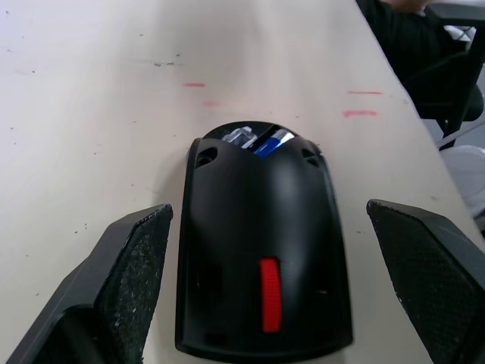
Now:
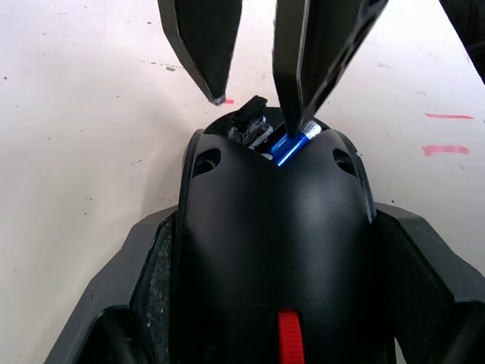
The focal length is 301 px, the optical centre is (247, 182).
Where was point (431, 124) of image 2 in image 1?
[350, 98]
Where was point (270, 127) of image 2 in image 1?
moved
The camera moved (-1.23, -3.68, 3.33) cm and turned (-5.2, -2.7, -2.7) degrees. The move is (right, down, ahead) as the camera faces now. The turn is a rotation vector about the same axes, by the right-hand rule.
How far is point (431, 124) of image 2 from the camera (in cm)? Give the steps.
Same point in image 1: (350, 98)
Lens distortion: small
Without the rotation = (350, 98) rotated by (5.2, 2.7, 2.7) degrees = (374, 71)
Parallax in x = 374 - 431 = -57 px
Pixels from centre = 374 - 247 = 127 px
Depth = (focal length * move right - pixels from centre * move ahead) / parallax = (301 * (-1.23) - 127 * 3.33) / (-57) = (-370.23 - 422.91) / (-57) = -793.14 / (-57) = 13.9 cm
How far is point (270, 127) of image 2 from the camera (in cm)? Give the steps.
Same point in image 1: it moved, so can't triangulate
Depth: about 10.3 cm
